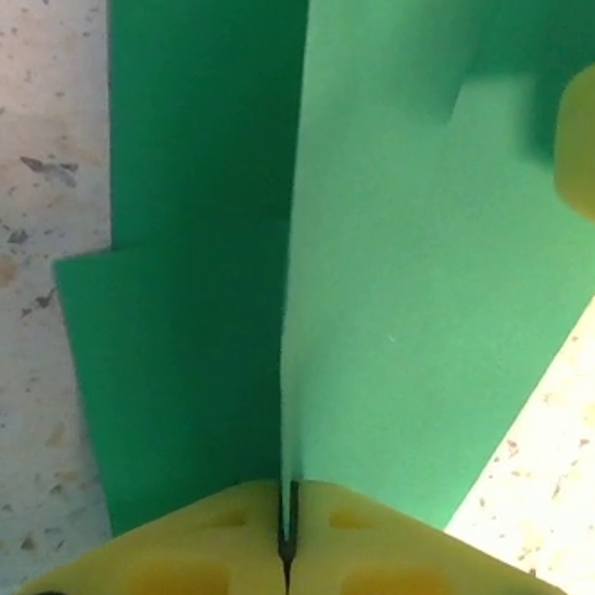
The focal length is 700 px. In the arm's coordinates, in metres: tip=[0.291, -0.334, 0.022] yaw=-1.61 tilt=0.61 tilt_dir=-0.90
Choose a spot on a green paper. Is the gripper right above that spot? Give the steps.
Green paper: at (169, 317)
Going straight down, the gripper lands at: (257, 490)
Offset right in the picture ≈ -0.013 m
Offset up in the picture ≈ 0.028 m
Picture right, in the arm's axes = (cos(yaw), sin(yaw)) = (cos(-1.61), sin(-1.61)) = (-0.039, -0.999)
Picture up, in the arm's axes = (-sin(yaw), cos(yaw)) = (0.999, -0.039)
Move = offset right × picture right + offset up × picture up = -0.013 × (-0.039, -0.999) + 0.028 × (0.999, -0.039) = (0.028, 0.012) m
Goal = tip + move = (0.291, -0.334) + (0.028, 0.012) = (0.319, -0.322) m
Length of the move = √(0.028² + 0.012²) = 0.030 m
Lined up (within 0.02 m)? 0.030 ≥ 0.02, so no
